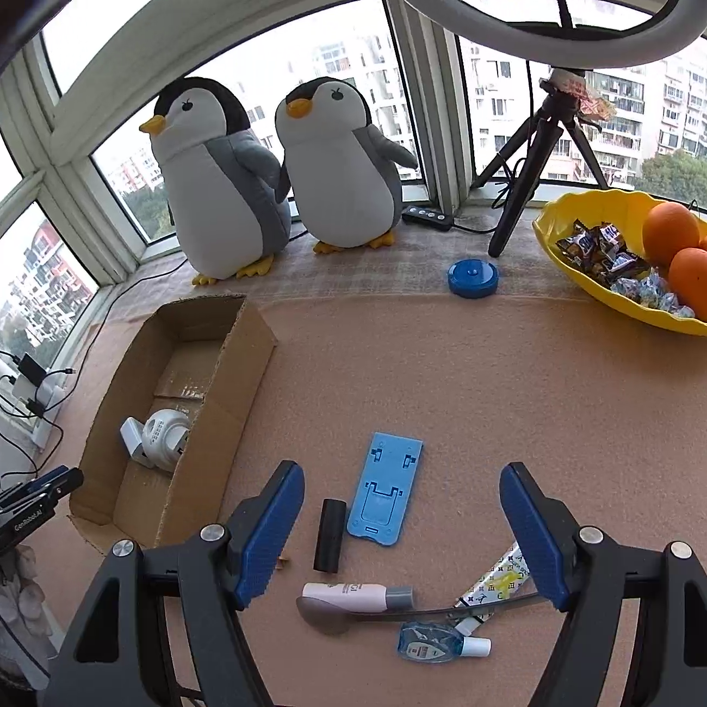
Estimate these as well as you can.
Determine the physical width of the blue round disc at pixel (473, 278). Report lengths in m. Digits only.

0.049

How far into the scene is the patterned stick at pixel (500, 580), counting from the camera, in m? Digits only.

0.170

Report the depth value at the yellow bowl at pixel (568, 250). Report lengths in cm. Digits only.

27.1

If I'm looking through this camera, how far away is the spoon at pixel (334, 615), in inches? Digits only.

6.7

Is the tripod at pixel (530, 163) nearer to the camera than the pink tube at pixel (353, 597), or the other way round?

pink tube

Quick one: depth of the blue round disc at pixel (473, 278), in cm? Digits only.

30.3

